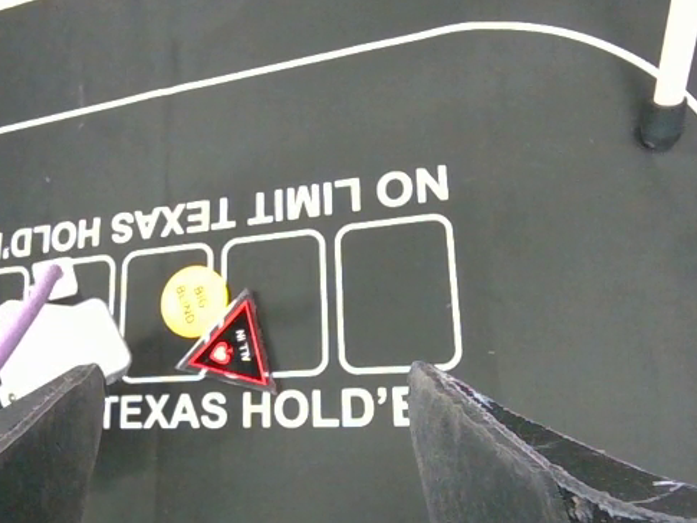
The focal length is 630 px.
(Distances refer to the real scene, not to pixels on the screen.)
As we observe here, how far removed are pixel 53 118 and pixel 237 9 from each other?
0.173 metres

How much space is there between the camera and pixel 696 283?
352mm

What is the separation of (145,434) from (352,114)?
0.254 meters

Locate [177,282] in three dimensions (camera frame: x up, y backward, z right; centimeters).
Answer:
(-1.4, -41.9, -11.8)

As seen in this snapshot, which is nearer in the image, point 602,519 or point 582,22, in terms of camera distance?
point 602,519

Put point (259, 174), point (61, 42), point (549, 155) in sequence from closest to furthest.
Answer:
point (549, 155) → point (259, 174) → point (61, 42)

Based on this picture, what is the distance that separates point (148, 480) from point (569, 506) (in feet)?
1.204

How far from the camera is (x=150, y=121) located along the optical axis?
463 mm

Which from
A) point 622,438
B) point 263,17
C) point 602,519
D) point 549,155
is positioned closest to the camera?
point 602,519

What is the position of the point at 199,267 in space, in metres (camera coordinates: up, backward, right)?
(-0.004, -0.418, -0.103)

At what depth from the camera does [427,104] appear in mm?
414

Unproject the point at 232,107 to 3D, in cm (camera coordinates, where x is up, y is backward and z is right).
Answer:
(11.1, -44.9, -8.5)

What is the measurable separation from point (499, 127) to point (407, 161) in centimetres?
5.7

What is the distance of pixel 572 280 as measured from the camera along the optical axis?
36.5 cm

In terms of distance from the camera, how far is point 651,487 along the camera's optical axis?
0.085m

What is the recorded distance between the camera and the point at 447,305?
14.84 inches

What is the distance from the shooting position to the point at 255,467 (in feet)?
1.233

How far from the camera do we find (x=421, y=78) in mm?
420

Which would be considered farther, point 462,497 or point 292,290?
point 292,290

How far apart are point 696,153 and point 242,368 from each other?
283mm

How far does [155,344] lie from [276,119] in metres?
0.176

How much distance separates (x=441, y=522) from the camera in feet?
0.408

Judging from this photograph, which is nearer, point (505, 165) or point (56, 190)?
point (505, 165)
